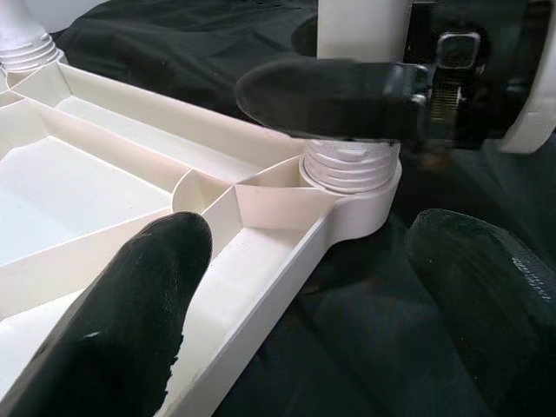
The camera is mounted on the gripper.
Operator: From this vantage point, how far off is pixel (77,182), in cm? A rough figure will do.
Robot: The depth is 27 centimeters.
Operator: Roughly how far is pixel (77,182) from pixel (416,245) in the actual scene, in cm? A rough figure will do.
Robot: Roughly 26 centimeters.
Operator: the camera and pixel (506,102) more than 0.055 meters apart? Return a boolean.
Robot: true
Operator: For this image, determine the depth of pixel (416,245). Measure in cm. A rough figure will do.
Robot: That's 10 centimeters.
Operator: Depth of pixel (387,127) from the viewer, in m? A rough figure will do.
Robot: 0.10 meters or so.
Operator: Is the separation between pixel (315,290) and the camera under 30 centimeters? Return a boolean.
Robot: true
